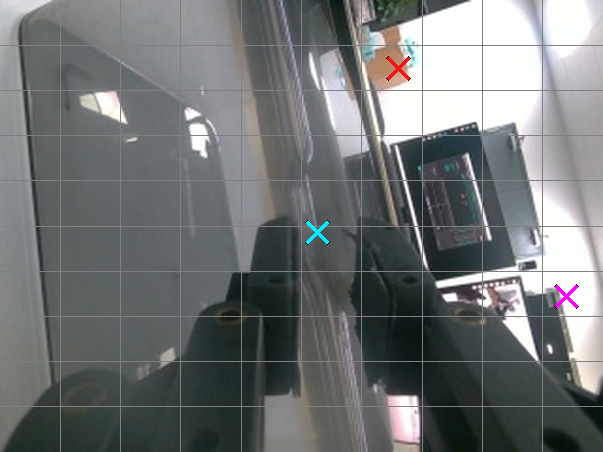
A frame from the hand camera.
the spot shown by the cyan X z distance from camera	4.0in
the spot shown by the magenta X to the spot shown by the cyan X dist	177.6in
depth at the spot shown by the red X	155.2in
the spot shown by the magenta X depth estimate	151.1in
